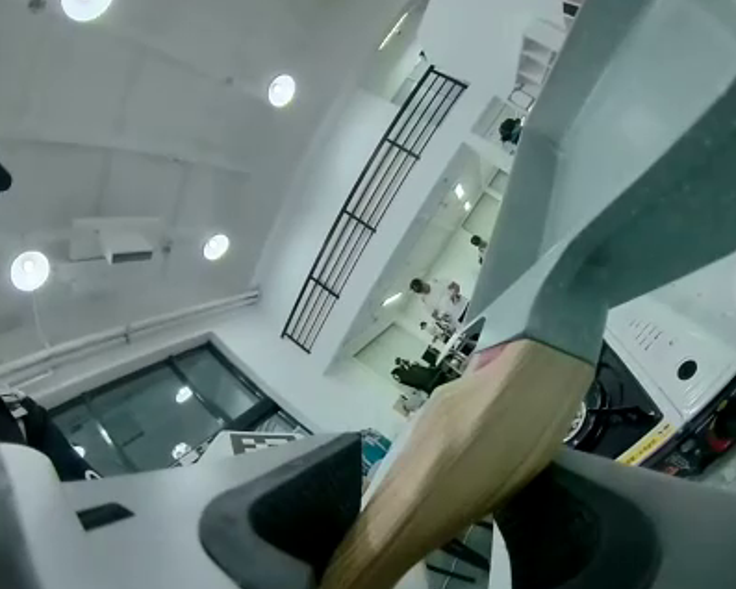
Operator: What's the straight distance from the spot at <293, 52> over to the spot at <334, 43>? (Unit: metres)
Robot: 0.88
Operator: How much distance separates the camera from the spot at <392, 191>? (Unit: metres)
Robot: 4.95
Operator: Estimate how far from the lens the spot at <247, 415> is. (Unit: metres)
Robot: 4.72
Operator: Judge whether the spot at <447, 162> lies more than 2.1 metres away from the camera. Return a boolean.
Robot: true
